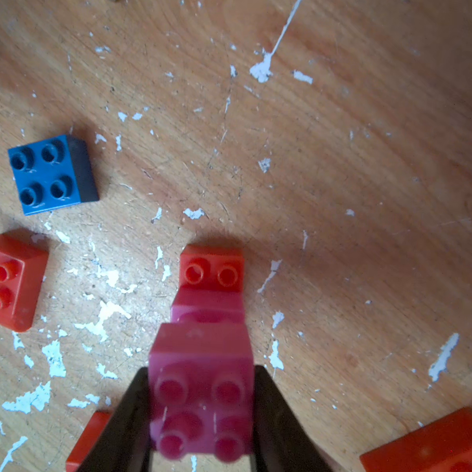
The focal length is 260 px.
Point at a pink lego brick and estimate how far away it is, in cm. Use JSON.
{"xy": [200, 354], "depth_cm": 7.2}
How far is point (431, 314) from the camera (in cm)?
14.2
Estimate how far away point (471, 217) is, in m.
0.134
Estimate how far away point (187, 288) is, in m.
0.129
